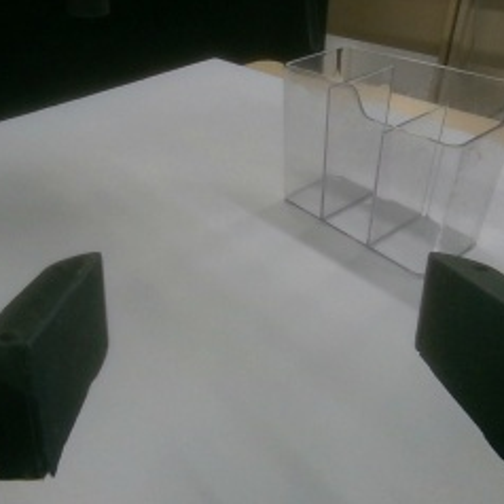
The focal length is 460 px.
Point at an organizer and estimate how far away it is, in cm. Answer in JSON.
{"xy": [424, 104], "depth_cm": 28.7}
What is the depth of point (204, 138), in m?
0.454
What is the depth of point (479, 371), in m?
0.082
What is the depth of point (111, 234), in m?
0.337
